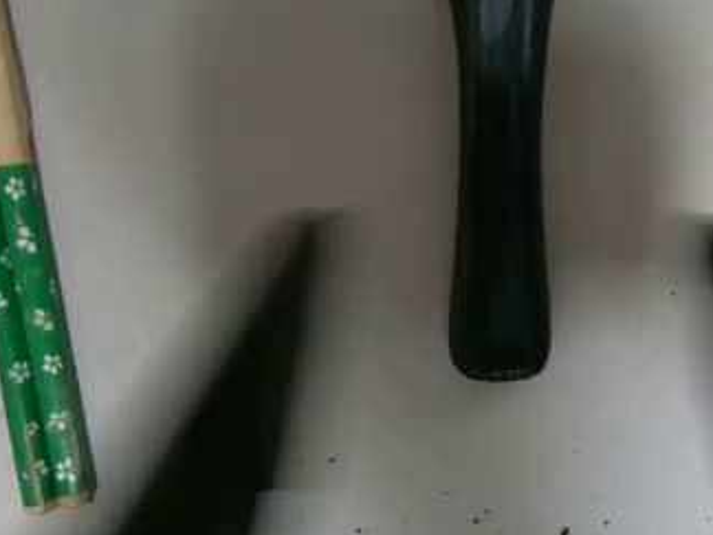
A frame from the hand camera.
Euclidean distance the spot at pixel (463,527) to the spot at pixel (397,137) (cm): 9.1
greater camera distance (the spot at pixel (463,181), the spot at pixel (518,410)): spot at pixel (518,410)
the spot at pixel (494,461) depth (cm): 16.4
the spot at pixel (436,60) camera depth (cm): 15.2
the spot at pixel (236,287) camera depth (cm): 16.4
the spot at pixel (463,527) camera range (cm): 16.7
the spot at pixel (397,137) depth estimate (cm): 15.6
